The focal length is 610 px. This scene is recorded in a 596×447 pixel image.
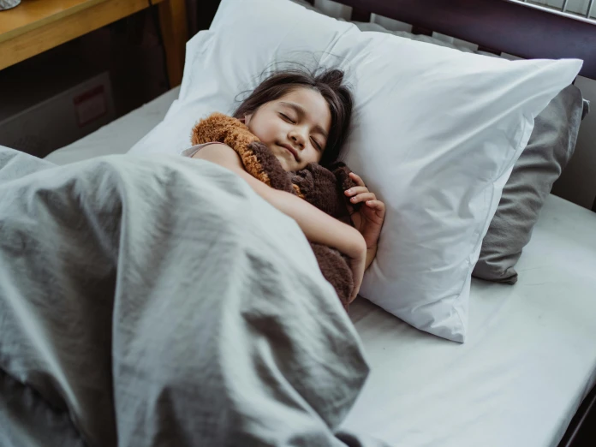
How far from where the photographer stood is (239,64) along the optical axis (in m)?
1.31

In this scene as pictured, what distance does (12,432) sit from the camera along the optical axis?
0.71 metres

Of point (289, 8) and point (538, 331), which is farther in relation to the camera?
point (289, 8)

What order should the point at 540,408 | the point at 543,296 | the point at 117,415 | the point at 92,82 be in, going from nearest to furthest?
1. the point at 117,415
2. the point at 540,408
3. the point at 543,296
4. the point at 92,82

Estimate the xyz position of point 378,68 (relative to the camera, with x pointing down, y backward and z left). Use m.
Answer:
(-0.29, -1.13, -0.15)

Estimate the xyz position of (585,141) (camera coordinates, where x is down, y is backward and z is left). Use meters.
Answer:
(-0.18, -1.35, -0.64)

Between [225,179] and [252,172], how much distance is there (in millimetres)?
180

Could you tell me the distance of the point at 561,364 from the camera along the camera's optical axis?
1039 mm

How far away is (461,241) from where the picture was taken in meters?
1.06

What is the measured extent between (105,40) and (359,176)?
1.46 meters

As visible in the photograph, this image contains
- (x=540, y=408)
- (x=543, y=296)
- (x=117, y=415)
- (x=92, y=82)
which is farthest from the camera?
(x=92, y=82)

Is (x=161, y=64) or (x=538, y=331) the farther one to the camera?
(x=161, y=64)

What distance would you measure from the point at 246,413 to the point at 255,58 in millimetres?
838

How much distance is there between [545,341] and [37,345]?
824 mm

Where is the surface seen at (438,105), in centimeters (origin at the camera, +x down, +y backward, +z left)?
(-20, -103, -24)

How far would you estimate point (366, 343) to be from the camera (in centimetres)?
106

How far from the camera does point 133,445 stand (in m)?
0.68

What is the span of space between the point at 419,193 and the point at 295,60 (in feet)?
1.32

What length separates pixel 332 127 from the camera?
1.13m

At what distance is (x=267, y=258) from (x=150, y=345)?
172 mm

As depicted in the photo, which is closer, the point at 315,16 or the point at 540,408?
the point at 540,408

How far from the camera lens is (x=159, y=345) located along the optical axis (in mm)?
692

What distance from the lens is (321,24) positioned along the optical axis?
1.26 meters
